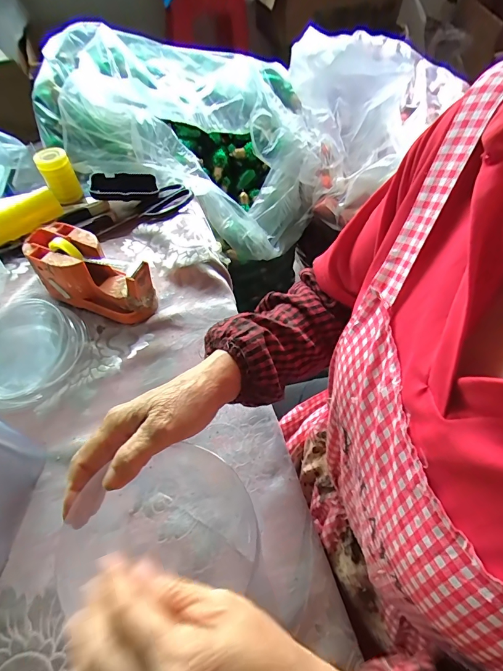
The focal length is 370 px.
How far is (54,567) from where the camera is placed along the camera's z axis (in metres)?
0.359

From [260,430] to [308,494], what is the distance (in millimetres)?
97

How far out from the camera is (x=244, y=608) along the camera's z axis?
0.634 ft

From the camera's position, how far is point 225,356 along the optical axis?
0.307m

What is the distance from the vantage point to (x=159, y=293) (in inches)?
21.41

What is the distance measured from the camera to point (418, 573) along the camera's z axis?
0.625 ft

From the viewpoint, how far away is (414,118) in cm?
91.5

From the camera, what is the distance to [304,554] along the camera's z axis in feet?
1.173

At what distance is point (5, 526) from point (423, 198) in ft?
1.538

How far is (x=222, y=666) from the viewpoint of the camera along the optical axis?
164mm

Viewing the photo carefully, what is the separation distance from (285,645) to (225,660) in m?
0.039

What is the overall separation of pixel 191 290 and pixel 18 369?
251 mm

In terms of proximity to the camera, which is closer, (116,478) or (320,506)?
(116,478)

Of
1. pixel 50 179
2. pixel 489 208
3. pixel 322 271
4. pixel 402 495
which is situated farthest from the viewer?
pixel 50 179

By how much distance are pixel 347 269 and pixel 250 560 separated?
29.3cm

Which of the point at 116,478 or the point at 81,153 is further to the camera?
the point at 81,153

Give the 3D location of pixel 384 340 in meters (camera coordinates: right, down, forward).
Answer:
(0.084, 0.003, 0.232)

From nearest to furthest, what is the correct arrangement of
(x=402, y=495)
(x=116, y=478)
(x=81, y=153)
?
(x=402, y=495)
(x=116, y=478)
(x=81, y=153)

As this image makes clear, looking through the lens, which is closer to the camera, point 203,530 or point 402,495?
point 402,495

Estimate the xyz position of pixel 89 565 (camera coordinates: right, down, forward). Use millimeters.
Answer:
(-156, 222, 356)

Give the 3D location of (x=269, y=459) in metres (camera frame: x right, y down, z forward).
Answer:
(0.020, 0.137, 0.406)

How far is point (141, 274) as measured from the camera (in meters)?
0.465

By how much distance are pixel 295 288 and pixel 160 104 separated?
2.047 feet
